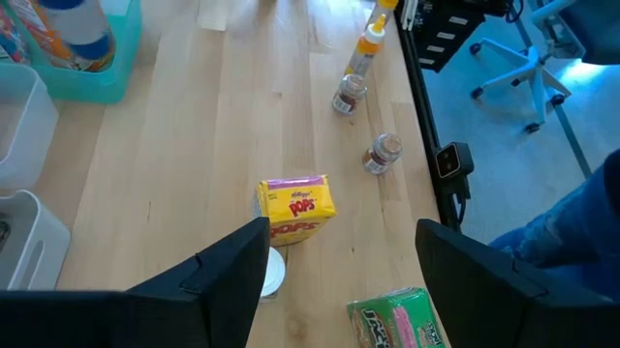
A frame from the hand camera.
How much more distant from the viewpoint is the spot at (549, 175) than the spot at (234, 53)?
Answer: 1234 millimeters
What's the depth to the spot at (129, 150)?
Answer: 394 millimeters
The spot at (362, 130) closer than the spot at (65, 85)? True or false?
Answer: false
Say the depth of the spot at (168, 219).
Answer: 371 millimeters
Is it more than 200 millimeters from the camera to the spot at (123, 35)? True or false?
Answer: true
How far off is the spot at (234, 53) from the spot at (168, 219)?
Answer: 285 millimeters
